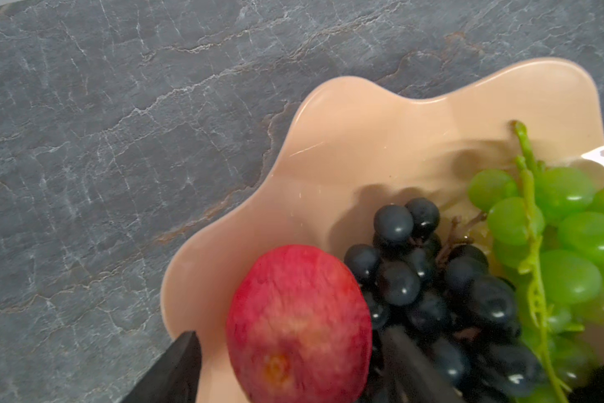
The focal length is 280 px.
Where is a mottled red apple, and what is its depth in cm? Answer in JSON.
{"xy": [298, 332], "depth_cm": 9.3}
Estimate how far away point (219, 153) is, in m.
0.189
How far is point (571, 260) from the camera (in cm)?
10.1
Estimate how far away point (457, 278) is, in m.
0.115
